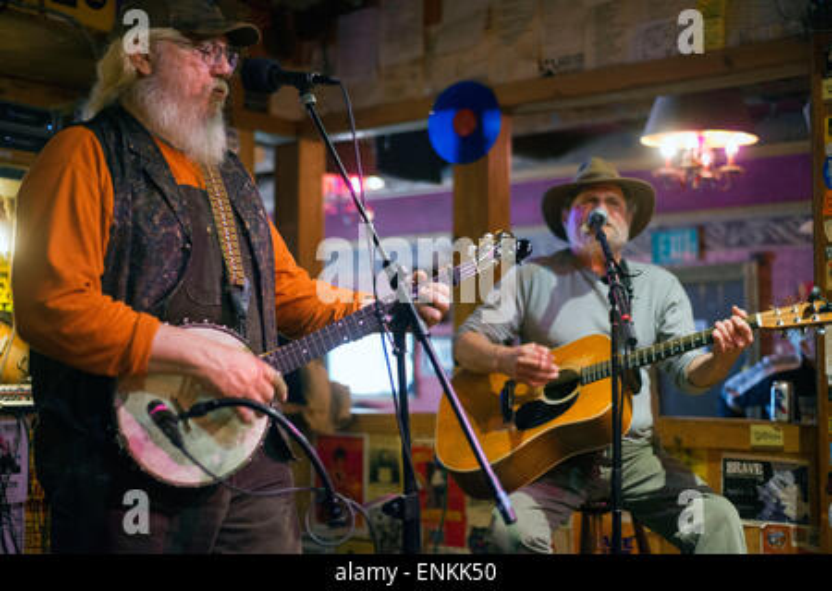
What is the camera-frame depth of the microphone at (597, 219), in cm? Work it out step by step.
Opposite edges: (597, 207), (597, 231)
Real size parallel to the image plane: about 7.9 cm
Size in pixels = 231 - 207 = 24 px
Focal length: about 870 px
Distance = focal length * real size / size in pixels = 870 * 7.9 / 24 = 286.4 cm
